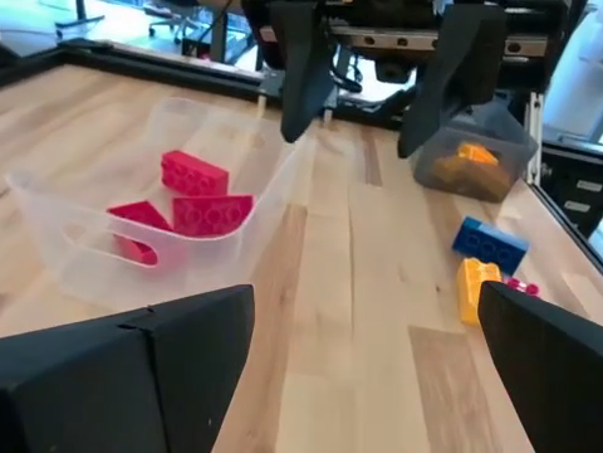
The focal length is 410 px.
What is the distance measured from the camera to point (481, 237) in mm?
383

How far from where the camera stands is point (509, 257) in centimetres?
37.3

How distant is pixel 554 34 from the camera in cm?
19.3

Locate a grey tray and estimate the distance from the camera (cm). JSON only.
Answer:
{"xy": [514, 131], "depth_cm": 54.8}

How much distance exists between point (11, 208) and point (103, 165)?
0.100 m

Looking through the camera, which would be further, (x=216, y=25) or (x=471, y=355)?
(x=216, y=25)

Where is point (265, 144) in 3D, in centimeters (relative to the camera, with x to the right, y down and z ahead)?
(-4.6, -10.8, 54.2)

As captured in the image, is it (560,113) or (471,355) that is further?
(560,113)

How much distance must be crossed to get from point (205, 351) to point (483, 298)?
0.069 m

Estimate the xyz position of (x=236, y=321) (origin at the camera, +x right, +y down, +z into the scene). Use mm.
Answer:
(-15, 22, 94)

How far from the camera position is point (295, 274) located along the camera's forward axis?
0.333 metres

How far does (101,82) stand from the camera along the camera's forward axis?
621 mm

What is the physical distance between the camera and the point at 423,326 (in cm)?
30.7

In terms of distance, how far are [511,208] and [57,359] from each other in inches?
21.90

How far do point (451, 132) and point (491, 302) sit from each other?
425mm

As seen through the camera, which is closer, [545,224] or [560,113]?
[545,224]

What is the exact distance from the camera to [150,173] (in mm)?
429

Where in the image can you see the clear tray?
(76, 233)

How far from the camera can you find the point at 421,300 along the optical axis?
1.089 ft
